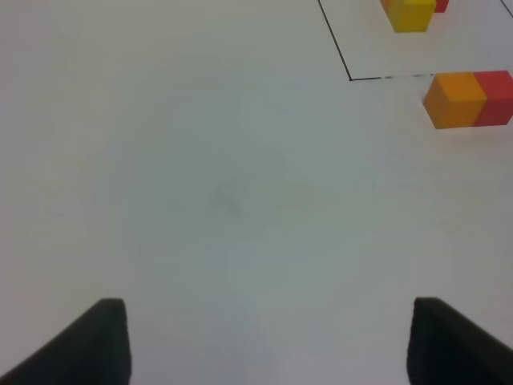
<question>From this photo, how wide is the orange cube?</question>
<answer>6.2 cm</answer>
